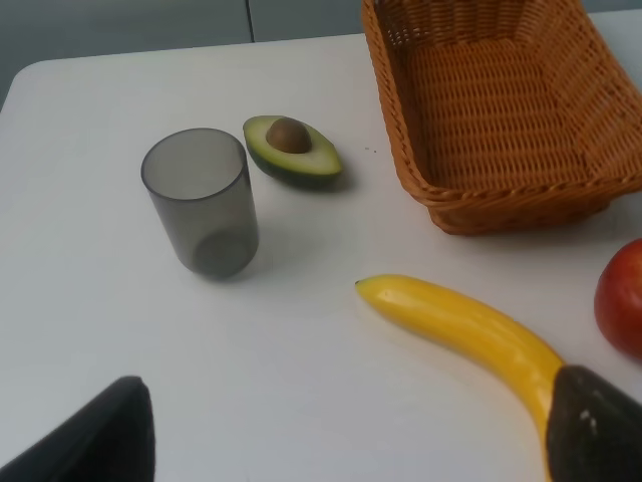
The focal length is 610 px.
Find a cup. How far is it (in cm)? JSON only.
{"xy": [200, 200], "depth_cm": 38.1}
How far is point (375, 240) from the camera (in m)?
0.479
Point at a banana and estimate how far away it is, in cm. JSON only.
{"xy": [462, 325], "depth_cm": 39.4}
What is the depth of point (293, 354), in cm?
41.9
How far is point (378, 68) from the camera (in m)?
0.514
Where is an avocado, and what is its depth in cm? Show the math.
Pixel: (293, 152)
Edge pixels: (244, 127), (338, 174)
Apparent size = √((338 - 244)² + (174 - 127)²) = 105 px
Actual size ≈ 8.8 cm
Distance from the camera = focal length × actual size / apparent size = 610 × 8.8 / 105 = 51.1 cm
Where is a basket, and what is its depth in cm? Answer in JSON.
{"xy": [522, 200], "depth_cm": 41.2}
